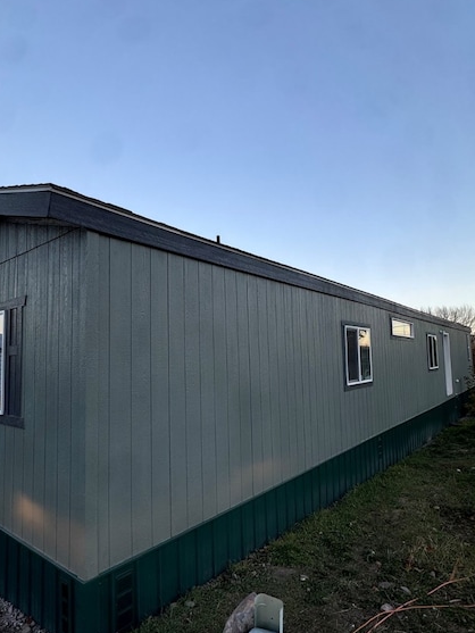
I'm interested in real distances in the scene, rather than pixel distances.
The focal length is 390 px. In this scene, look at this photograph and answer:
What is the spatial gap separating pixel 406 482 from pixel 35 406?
568cm

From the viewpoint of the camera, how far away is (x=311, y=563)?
146 inches

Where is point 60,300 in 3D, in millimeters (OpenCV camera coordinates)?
(-1301, -109, 2862)

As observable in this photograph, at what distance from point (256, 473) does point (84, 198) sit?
3.04 m

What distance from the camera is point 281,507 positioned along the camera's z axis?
4.37 meters

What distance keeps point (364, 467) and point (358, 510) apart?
1400 millimetres

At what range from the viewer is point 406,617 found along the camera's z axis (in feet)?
9.29

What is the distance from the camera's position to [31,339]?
3.15m

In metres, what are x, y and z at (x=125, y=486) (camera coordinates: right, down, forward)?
(-0.80, 1.23, 2.74)

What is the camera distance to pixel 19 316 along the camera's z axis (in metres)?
3.32

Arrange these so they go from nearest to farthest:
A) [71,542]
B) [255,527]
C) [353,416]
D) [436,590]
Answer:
[71,542], [436,590], [255,527], [353,416]

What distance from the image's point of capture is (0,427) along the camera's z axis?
3.48 meters

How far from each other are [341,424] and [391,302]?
318 centimetres

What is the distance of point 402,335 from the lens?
841 centimetres

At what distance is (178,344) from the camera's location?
3287mm

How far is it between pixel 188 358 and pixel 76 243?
50.2 inches

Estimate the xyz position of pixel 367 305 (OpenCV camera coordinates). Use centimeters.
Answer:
(228, -18, 693)

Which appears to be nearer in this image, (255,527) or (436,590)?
(436,590)

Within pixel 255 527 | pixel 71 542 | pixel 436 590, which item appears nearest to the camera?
pixel 71 542

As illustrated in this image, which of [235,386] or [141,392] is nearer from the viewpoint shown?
[141,392]

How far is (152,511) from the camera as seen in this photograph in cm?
291

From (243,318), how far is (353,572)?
258 cm
